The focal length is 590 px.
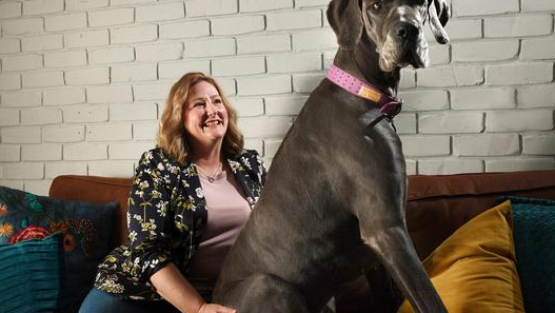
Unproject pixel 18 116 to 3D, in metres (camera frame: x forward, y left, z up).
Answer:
(2.79, 1.23, 0.19)

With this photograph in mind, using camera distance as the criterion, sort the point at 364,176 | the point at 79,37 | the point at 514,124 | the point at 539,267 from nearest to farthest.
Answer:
1. the point at 364,176
2. the point at 539,267
3. the point at 514,124
4. the point at 79,37

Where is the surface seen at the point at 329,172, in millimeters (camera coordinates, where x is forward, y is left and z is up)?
(1271, -110, -34)

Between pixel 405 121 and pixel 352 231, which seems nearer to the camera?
pixel 352 231

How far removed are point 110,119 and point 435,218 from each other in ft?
4.91

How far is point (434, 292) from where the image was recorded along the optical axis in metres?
1.12

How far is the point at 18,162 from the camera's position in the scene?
2805mm

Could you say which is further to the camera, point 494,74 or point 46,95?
point 46,95

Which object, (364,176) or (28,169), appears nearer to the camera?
(364,176)

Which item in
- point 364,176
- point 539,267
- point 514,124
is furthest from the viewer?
point 514,124

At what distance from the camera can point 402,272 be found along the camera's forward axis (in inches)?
44.6

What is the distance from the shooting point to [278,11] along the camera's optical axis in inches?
94.4

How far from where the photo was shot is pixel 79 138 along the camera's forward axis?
106 inches

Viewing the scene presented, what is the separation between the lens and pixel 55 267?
6.22 ft

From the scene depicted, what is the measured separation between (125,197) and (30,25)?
3.52ft

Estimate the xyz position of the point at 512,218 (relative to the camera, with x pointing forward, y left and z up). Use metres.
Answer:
(1.72, -0.67, -0.18)

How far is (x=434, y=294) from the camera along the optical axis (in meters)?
1.12

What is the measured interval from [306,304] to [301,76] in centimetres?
126

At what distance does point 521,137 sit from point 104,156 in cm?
173

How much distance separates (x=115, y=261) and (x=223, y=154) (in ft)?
1.64

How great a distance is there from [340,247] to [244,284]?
9.4 inches

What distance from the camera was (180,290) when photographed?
159 centimetres

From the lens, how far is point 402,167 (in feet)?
4.05
